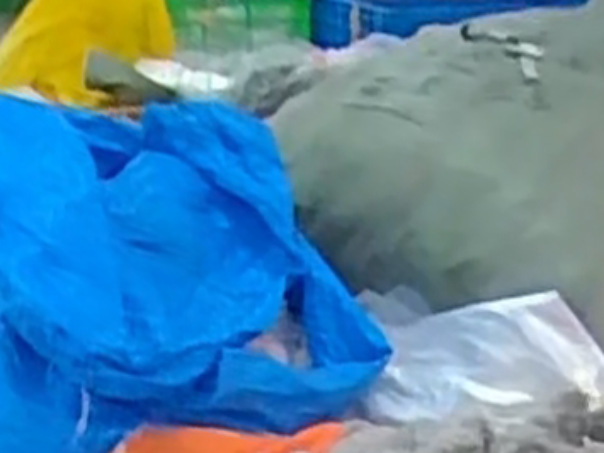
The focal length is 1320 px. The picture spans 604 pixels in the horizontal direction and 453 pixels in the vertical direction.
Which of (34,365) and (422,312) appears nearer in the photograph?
(34,365)

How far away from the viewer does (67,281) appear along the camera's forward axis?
1.673 meters

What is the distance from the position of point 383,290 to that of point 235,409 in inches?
16.80

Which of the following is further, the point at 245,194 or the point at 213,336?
the point at 245,194

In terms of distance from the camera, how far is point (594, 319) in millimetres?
2016

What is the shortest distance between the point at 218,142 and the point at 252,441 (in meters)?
0.508

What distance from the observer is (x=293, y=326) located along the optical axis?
1.903m

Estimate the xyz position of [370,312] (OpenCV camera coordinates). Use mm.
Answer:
(103, 131, 2002)

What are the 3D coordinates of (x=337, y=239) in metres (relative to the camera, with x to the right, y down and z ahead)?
(0.061, 0.022, 2.239)

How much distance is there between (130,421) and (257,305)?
0.842 feet

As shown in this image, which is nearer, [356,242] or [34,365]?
[34,365]

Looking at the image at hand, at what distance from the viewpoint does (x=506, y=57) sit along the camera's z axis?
2103mm

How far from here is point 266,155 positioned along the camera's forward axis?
77.77 inches

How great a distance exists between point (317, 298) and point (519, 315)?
1.042 ft

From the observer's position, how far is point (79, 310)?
1.657 meters

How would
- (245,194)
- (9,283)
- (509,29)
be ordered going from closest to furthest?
(9,283) → (245,194) → (509,29)

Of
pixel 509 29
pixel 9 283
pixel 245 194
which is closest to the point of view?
pixel 9 283

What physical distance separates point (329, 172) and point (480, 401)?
1.464 ft

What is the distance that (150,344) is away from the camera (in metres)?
1.694

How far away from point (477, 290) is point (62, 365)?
0.692m

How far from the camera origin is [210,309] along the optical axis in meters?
1.806

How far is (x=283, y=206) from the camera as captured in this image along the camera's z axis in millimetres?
2016

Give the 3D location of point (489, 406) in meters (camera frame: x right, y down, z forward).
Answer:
(0.283, 0.271, 1.985)
